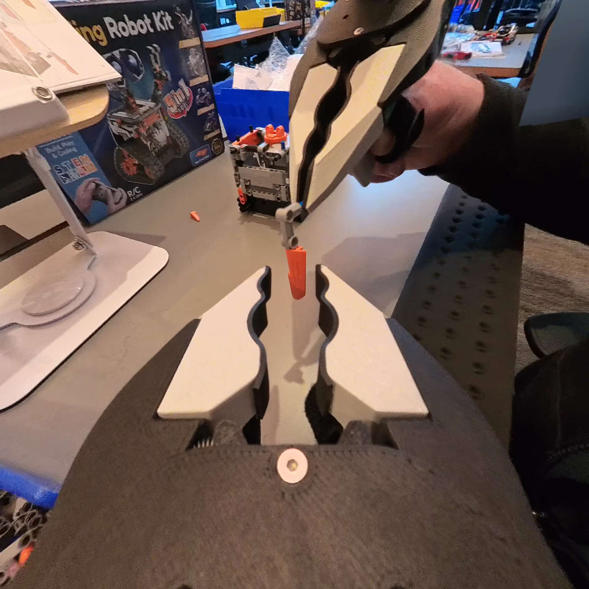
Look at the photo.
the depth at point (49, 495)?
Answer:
Approximately 92 millimetres.
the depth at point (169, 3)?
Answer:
Approximately 356 millimetres.
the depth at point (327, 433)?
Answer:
Approximately 188 millimetres.
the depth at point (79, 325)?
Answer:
Approximately 264 millimetres.
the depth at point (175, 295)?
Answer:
Approximately 288 millimetres.
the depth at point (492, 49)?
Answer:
Approximately 1294 millimetres.
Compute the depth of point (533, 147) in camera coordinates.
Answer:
Estimated at 219 millimetres.
